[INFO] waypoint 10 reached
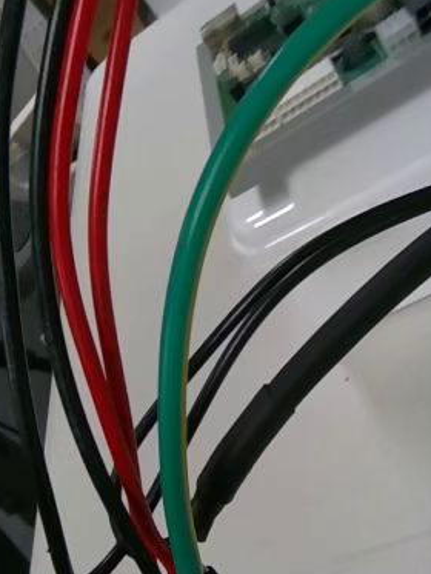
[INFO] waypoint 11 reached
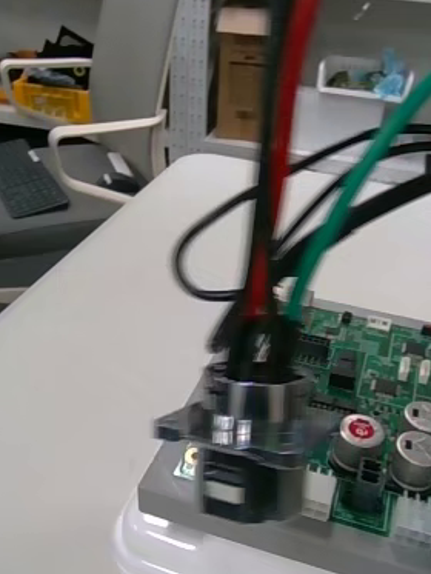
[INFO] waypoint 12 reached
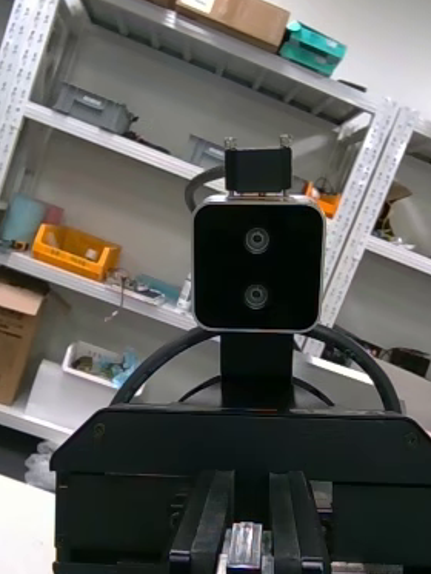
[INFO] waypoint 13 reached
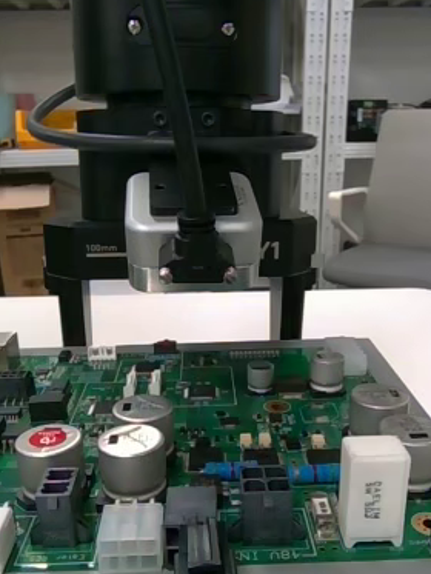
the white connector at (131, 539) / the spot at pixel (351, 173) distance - 2.49 m.
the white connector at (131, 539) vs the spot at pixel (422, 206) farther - The spot at pixel (422, 206).
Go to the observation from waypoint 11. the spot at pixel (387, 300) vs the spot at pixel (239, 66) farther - The spot at pixel (239, 66).
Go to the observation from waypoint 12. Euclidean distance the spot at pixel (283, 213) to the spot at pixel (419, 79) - 2.93 m.
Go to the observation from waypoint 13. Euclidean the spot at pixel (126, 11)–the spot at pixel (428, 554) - 0.21 m.
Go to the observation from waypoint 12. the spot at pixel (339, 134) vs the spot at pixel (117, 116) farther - The spot at pixel (339, 134).
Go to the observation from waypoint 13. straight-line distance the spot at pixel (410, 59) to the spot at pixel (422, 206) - 0.99 m.
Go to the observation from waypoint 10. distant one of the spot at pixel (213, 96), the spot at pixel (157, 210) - The spot at pixel (157, 210).
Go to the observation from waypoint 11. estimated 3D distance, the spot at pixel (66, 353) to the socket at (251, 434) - 0.41 m.
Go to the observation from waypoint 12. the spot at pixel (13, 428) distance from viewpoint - 2.55 m.
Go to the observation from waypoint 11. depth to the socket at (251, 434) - 0.15 m.
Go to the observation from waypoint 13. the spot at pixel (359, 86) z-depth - 2.75 m.
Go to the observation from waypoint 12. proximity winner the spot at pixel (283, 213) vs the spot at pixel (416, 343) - The spot at pixel (283, 213).
